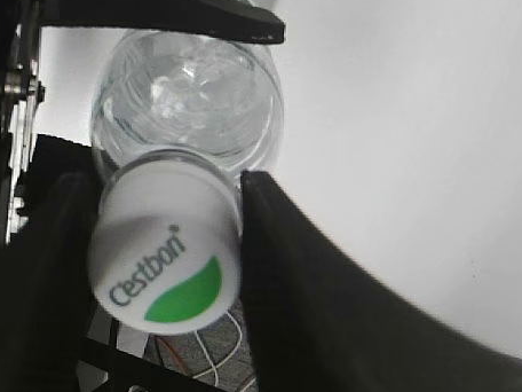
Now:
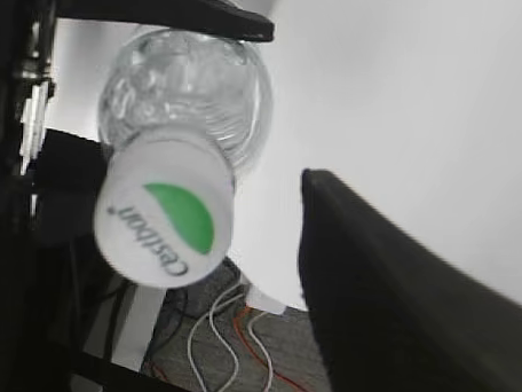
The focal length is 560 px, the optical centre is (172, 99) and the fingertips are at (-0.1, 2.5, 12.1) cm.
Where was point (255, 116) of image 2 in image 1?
[266, 127]
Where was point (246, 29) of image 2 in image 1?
[255, 31]
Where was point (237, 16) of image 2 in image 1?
[244, 17]
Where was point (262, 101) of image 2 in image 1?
[273, 110]
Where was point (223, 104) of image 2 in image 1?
[232, 115]
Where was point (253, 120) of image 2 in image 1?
[264, 132]
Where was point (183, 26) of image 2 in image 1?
[184, 30]
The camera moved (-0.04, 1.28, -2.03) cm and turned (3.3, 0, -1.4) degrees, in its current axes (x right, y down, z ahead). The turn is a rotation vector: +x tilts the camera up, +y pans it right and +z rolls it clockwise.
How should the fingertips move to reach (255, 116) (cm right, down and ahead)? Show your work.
Same point in image 1: (266, 127)
Lens distortion: small
Without the rotation = (266, 127) rotated by (-3.3, 0, 1.4) degrees = (265, 162)
Parallax in y = 162 − 116 = 46 px
Pixels from centre = 162 − 99 = 63 px
Depth = (focal length × move down − pixels from centre × move ahead) / parallax = (560 × 1.28 − 63 × (-2.03)) / 46 = (716.8 − (-127.89)) / 46 = 844.69 / 46 = 18.4 cm
Right of the camera = (x − centre x) × depth / focal length = (255 − 172) × 18.4 / 560 = 2.7 cm
Down from the camera = (y − centre y) × depth / focal length = (116 − 99) × 18.4 / 560 = 0.6 cm
Offset = (right, down, depth) − fingertips = (2.7, 0.6, 18.4) − (-0.1, 2.5, 12.1) = (2.8, -1.9, 6.3) cm
Between the fingers? no
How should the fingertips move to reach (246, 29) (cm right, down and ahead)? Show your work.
Same point in image 1: (255, 31)
Lens distortion: small
Without the rotation = (255, 31) rotated by (-3.3, 0, 1.4) degrees = (256, 66)
Parallax in y = 66 − 29 = 37 px
Pixels from centre = 66 − 99 = -33 px
Depth = (focal length × move down − pixels from centre × move ahead) / parallax = (560 × 1.28 − (-33) × (-2.03)) / 37 = (716.8 − 66.99) / 37 = 649.81 / 37 = 17.6 cm
Right of the camera = (x − centre x) × depth / focal length = (246 − 172) × 17.6 / 560 = 2.3 cm
Down from the camera = (y − centre y) × depth / focal length = (29 − 99) × 17.6 / 560 = -2.2 cm
Offset = (right, down, depth) − fingertips = (2.3, -2.2, 17.6) − (-0.1, 2.5, 12.1) = (2.4, -4.7, 5.5) cm
Between the fingers? no
